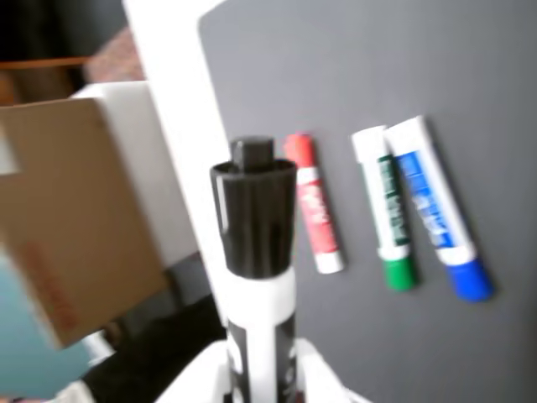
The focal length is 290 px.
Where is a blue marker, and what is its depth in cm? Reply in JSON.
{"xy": [409, 140], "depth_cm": 17.4}
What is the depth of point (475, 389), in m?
0.22
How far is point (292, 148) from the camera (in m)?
0.24
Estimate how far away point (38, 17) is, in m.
2.59
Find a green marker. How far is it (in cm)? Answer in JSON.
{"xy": [373, 155], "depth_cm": 19.4}
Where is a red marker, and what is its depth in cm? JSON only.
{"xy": [299, 144], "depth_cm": 23.7}
